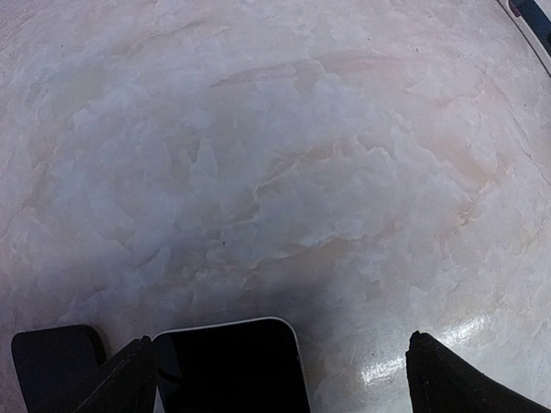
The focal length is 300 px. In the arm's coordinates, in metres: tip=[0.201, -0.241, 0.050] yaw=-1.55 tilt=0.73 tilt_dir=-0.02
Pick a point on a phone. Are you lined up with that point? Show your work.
Phone: pixel (239, 366)
Spot straight below the gripper: (277, 341)
Error right in the picture ≈ -0.017 m
Error up in the picture ≈ -0.013 m
Picture right, in the arm's axes = (cos(yaw), sin(yaw)) = (cos(-1.55), sin(-1.55)) = (0.021, -1.000)
Picture up, in the arm's axes = (-sin(yaw), cos(yaw)) = (1.000, 0.021)
Move = error right × picture right + error up × picture up = -0.017 × (0.021, -1.000) + (-0.013) × (1.000, 0.021) = (-0.013, 0.017) m
Target = tip + move = (0.201, -0.241) + (-0.013, 0.017) = (0.188, -0.224) m
Distance to move = √((-0.013)² + 0.017²) = 0.021 m
Lined up (within 0.02 m)? 0.021 ≥ 0.02, so no
